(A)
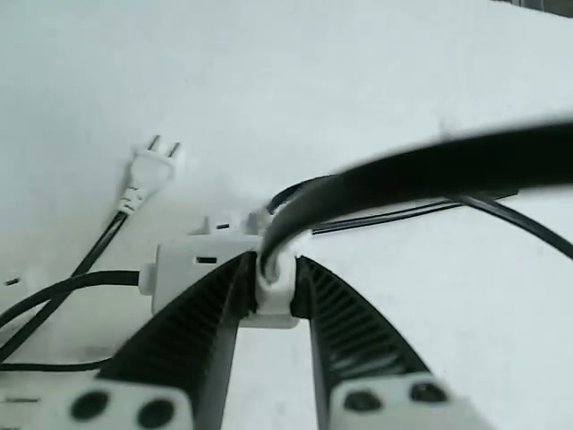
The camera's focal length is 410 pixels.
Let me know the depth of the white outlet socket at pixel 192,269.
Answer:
138 mm
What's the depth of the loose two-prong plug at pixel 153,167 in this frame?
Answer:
229 mm
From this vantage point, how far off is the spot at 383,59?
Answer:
270 mm
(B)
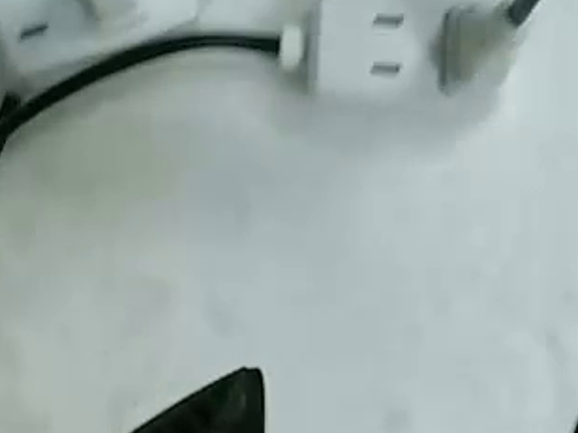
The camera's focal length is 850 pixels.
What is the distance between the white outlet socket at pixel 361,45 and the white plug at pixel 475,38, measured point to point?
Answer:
27 mm
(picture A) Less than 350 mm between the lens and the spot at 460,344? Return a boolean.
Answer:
True
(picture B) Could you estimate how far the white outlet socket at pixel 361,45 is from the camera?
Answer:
206 mm
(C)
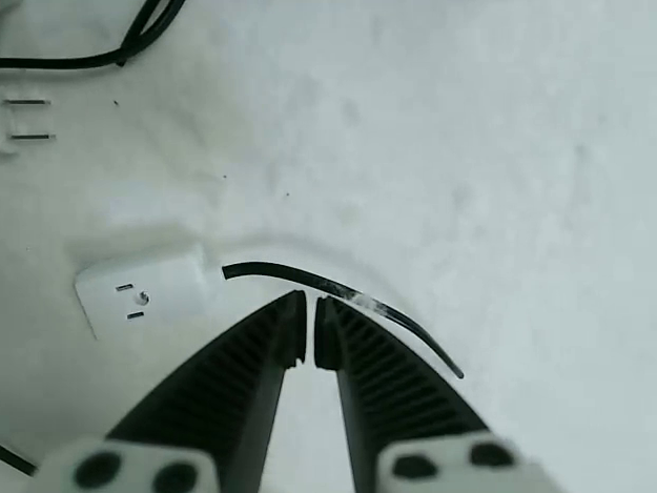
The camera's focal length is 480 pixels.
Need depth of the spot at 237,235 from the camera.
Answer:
197 mm
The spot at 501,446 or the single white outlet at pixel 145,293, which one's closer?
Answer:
The spot at 501,446
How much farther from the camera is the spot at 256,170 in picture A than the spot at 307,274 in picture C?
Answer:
41 mm
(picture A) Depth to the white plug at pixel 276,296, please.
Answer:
123 mm
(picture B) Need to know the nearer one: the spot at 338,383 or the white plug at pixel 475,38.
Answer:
The white plug at pixel 475,38
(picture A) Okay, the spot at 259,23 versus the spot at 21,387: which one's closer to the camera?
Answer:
The spot at 21,387
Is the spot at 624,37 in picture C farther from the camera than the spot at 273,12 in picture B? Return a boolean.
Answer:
False
